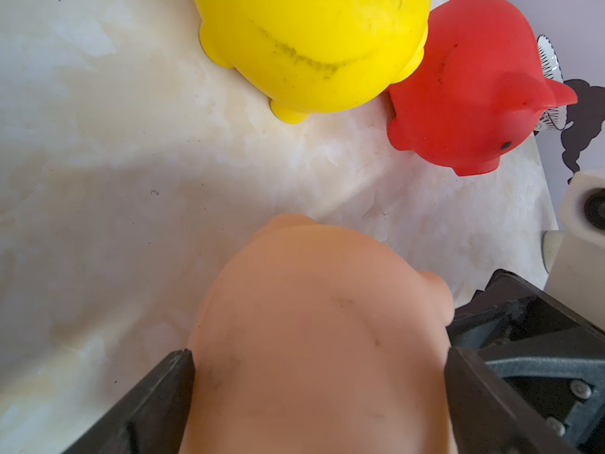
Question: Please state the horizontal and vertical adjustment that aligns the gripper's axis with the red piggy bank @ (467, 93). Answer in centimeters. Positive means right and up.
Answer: (9.9, 5.3)

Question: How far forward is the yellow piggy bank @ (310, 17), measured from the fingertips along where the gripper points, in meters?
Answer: 0.069

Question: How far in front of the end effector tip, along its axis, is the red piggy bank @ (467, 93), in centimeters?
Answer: 14.4

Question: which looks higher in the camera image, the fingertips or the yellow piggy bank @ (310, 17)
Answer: the yellow piggy bank @ (310, 17)

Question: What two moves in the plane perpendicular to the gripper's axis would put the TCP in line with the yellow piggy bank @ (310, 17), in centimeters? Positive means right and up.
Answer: (-0.2, 9.2)

